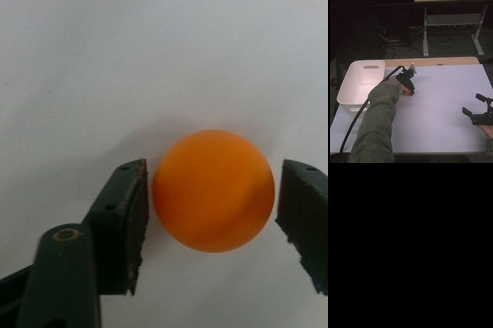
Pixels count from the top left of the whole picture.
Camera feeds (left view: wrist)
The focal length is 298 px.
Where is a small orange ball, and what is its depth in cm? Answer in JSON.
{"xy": [214, 189], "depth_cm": 7.9}
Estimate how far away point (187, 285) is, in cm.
13.6
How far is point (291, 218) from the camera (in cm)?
8.8
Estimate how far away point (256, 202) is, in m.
0.08
